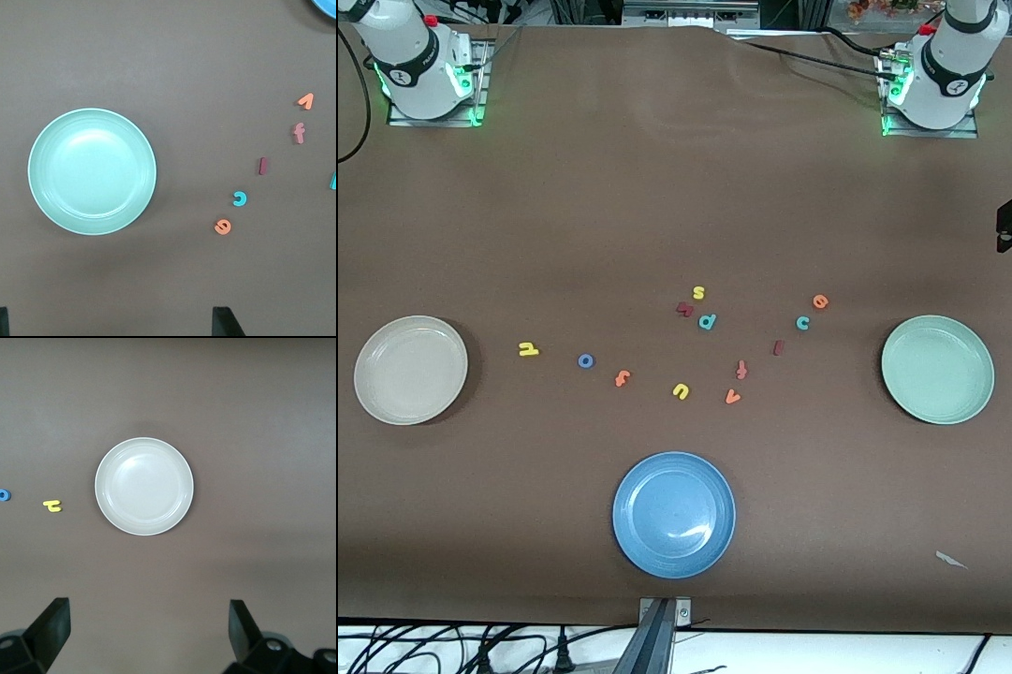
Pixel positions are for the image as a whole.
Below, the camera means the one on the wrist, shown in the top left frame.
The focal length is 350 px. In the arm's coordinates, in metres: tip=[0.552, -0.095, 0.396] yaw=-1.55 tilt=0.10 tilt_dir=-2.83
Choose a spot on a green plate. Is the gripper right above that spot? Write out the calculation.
Green plate: pixel (92, 171)
Going straight down, the gripper lands at: (120, 179)
Offset right in the picture ≈ -0.045 m
Offset up in the picture ≈ 0.013 m
Picture right, in the arm's axes = (cos(yaw), sin(yaw)) = (cos(-1.55), sin(-1.55)) = (0.021, -1.000)
Picture up, in the arm's axes = (-sin(yaw), cos(yaw)) = (1.000, 0.021)
Move = offset right * picture right + offset up * picture up = -0.045 * (0.021, -1.000) + 0.013 * (1.000, 0.021) = (0.012, 0.045) m
Goal = tip + move = (0.552, -0.095) + (0.012, 0.045) = (0.564, -0.050) m
Length of the move = sqrt(0.012^2 + 0.045^2) = 0.047 m
Lined up (within 0.02 m)? 0.047 >= 0.02, so no
